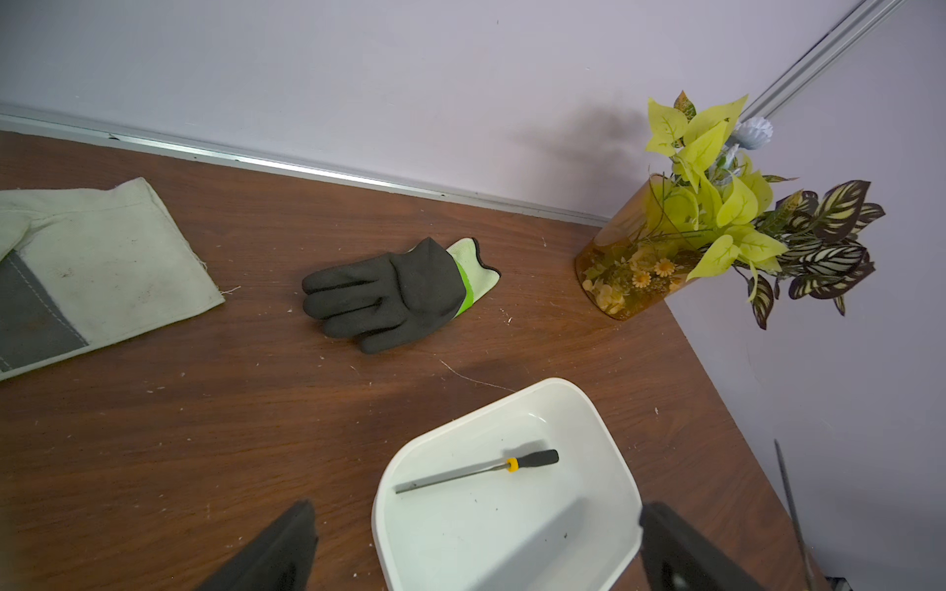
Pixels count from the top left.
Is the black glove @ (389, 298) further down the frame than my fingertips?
No.
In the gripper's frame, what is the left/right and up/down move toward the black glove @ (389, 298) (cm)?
To center the black glove @ (389, 298) on the tool axis, the gripper moves 8.8 cm to the left and 5.0 cm down.
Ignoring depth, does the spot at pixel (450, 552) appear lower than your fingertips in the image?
Yes.
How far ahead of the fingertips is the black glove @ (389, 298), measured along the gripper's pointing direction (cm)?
Measured along the approach axis, the fingertips are short of the black glove @ (389, 298) by 25.8 cm.
